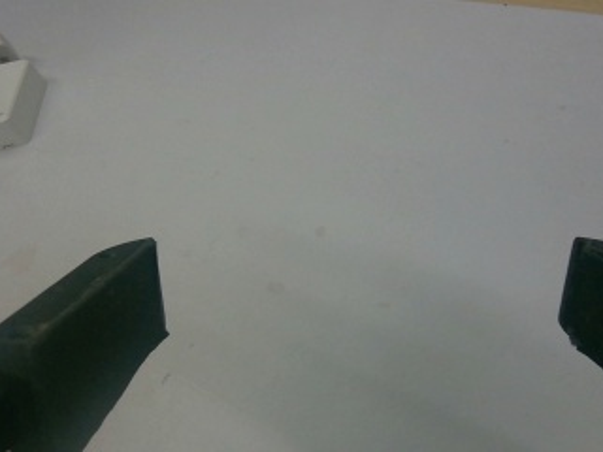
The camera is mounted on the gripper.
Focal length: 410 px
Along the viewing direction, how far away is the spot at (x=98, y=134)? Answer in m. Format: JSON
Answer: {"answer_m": 0.328}
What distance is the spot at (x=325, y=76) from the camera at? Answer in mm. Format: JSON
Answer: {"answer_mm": 329}
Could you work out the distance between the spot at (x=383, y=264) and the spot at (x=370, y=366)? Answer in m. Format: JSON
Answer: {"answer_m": 0.055}
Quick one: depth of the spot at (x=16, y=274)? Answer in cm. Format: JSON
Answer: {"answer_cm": 25.5}
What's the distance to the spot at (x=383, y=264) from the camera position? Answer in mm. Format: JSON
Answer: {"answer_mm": 218}
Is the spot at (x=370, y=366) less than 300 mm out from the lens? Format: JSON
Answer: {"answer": true}
